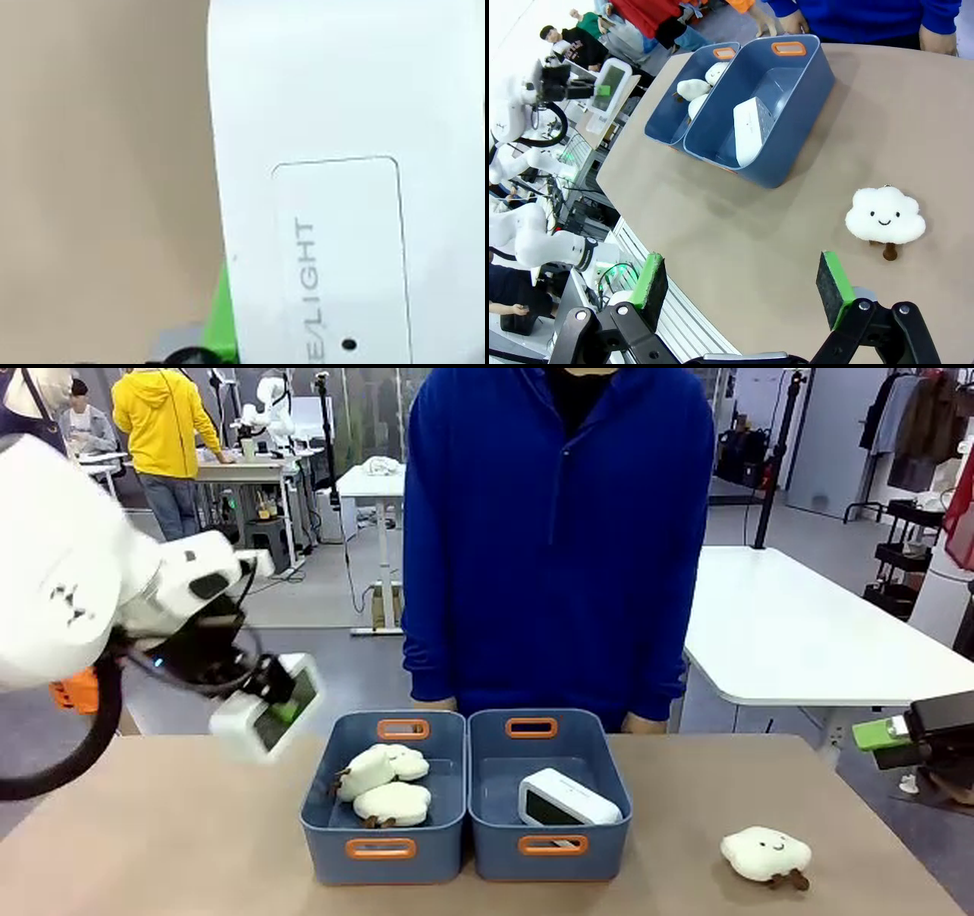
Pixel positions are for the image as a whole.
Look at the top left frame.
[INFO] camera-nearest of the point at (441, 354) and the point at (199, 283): The point at (441, 354)
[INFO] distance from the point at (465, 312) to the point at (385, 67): 46mm
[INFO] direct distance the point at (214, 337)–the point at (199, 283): 256mm
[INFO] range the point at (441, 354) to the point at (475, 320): 8mm
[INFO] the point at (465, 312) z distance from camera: 113mm
